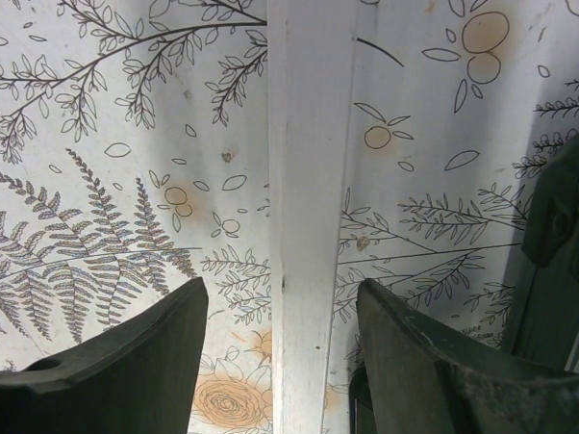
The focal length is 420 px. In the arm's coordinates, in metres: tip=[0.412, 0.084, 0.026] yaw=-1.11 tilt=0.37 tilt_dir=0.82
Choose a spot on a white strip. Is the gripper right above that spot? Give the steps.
White strip: pixel (311, 26)
Spot straight below the gripper: (287, 257)
Error right in the image ≈ 0.007 m
Error up in the image ≈ 0.082 m
Image right, in the arm's axes = (cos(yaw), sin(yaw)) = (cos(-1.11), sin(-1.11)) = (0.445, -0.896)
Image up, in the arm's axes = (-sin(yaw), cos(yaw)) = (0.896, 0.445)
Move = error right × image right + error up × image up = 0.007 × (0.445, -0.896) + 0.082 × (0.896, 0.445) = (0.077, 0.030) m
New position = tip + move = (0.412, 0.084) + (0.077, 0.030) = (0.489, 0.114) m
Distance to move = √(0.077² + 0.030²) = 0.083 m
Lined up (within 0.02 m)? 0.083 ≥ 0.02, so no
